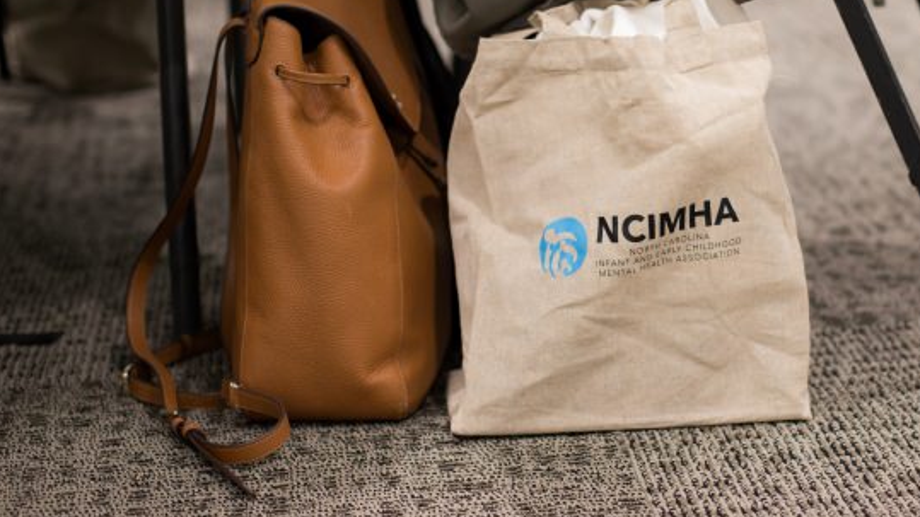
The canvas tote bag at pixel (623,224) appears at a camera distance of 6.0 ft.
The distance between the lens and point (553,98) is 6.0 ft.
The distance from the camera to the brown leather backpack at pixel (314,217) comes out to 5.9 ft.
In camera coordinates, point (690,362) has a depth of 6.1 ft.
Looking through the camera, point (733,191) is about 6.0 ft away.
The camera depth at point (647,285) is 6.0 ft.
